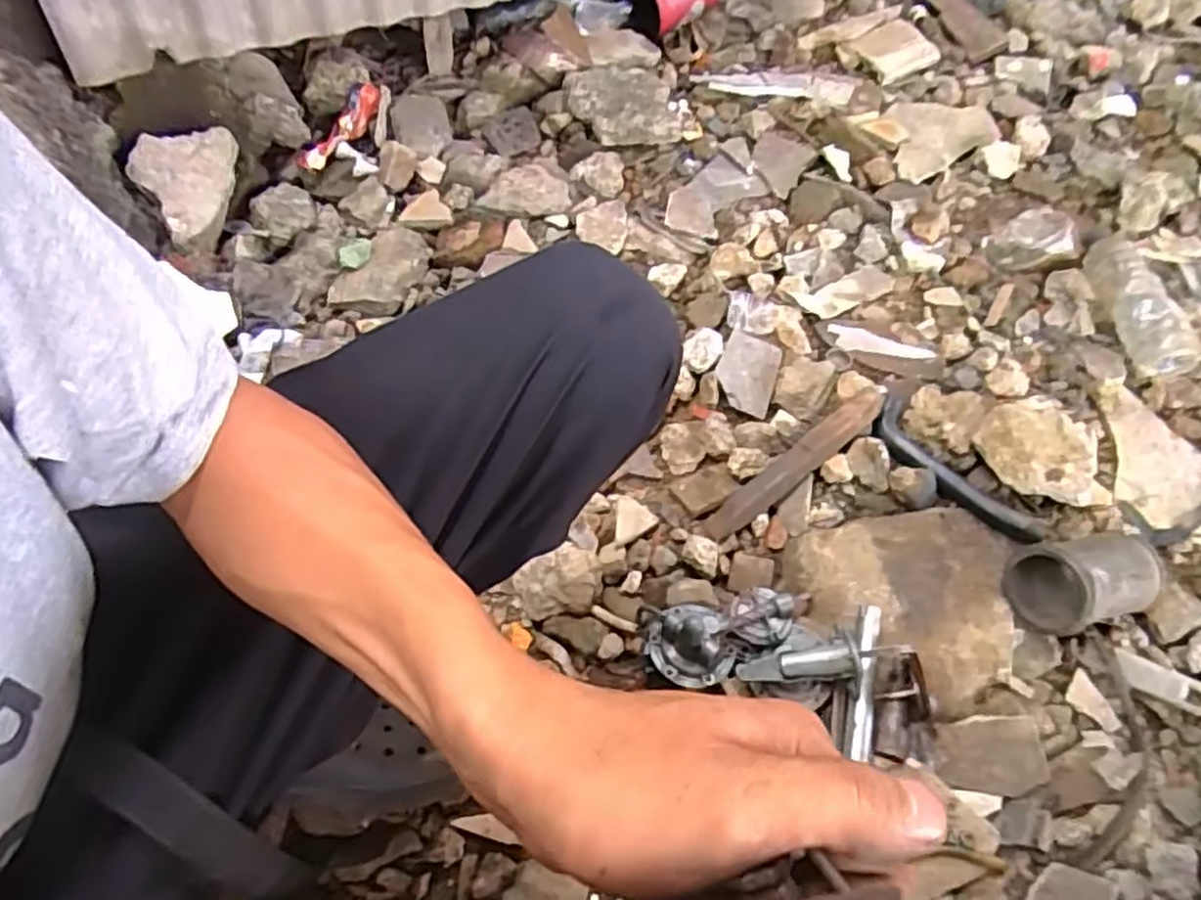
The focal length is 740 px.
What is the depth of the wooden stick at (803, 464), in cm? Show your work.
Edge pixels: (706, 535), (883, 395)
Actual size ≈ 23.6 cm
Size in pixels = √((883 - 706)² + (535 - 395)²) = 226 px
Depth = focal length × actual size / size in pixels = 740 × 23.6 / 226 = 77.3 cm
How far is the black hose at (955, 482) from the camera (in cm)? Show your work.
Edge pixels: (883, 403), (1040, 542)
Actual size ≈ 21.9 cm
Size in pixels = √((1040 - 883)² + (542 - 403)²) = 210 px
Depth = focal length × actual size / size in pixels = 740 × 21.9 / 210 = 77.2 cm
